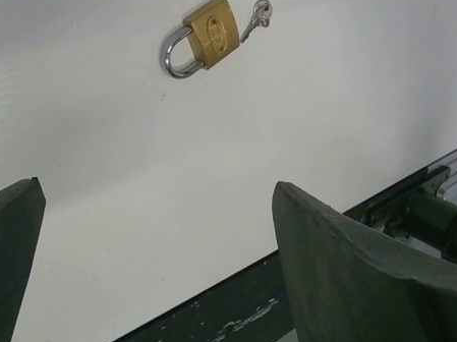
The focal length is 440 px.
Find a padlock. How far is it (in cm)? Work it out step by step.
Position in the image: (210, 30)
Opposite edges: (165, 65), (234, 17)
Apparent size = sqrt((234 - 165)^2 + (65 - 17)^2) = 84 px
Actual size ≈ 5.6 cm
Depth = focal length * actual size / apparent size = 440 * 5.6 / 84 = 29.3 cm
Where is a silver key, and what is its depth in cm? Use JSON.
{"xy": [261, 16], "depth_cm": 31.6}
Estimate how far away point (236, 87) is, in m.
0.328
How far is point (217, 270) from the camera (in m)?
0.400
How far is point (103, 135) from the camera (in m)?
0.275
